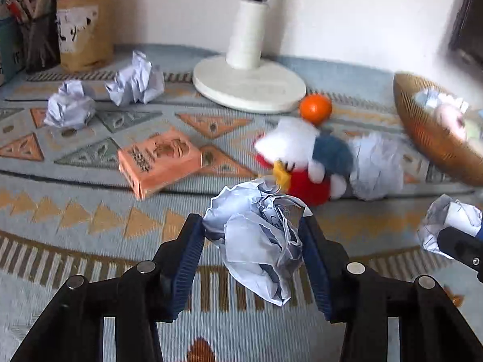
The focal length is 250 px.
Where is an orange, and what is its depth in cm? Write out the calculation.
Location: (316, 108)
Endpoints: (301, 100), (329, 116)
Apparent size = sqrt((329 - 301)^2 + (116 - 100)^2) = 32 px
Physical size ≈ 3.8 cm
Distance = focal length * physical size / apparent size = 250 * 3.8 / 32 = 29.7 cm
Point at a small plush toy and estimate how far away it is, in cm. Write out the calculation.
Location: (311, 164)
Endpoints: (261, 137), (346, 184)
Apparent size = sqrt((346 - 261)^2 + (184 - 137)^2) = 97 px
Physical size ≈ 8.3 cm
Distance = focal length * physical size / apparent size = 250 * 8.3 / 97 = 21.4 cm
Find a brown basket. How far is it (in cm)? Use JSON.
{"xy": [450, 155], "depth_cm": 22.3}
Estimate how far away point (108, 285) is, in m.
0.067
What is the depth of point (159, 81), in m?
0.252
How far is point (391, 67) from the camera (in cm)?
43.9
